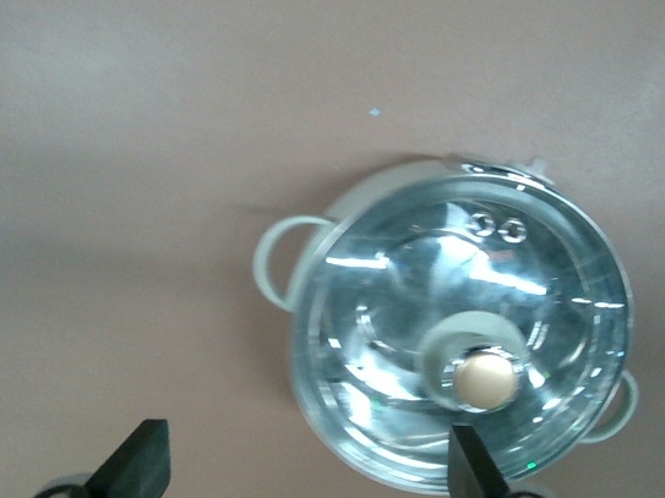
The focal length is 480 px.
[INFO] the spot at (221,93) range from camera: 424 mm
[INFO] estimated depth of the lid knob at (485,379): 274 mm
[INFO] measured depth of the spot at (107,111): 427 mm
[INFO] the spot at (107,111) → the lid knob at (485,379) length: 383 mm
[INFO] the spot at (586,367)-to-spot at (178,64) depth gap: 67 mm
